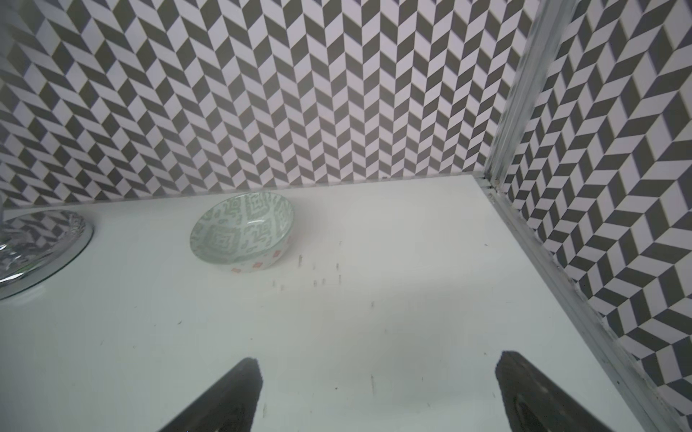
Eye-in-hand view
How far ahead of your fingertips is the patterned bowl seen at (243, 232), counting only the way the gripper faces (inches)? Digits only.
9.4
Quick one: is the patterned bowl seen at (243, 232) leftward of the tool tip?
Yes.
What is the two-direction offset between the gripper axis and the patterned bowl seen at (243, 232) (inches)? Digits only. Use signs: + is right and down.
-6.4, 3.2
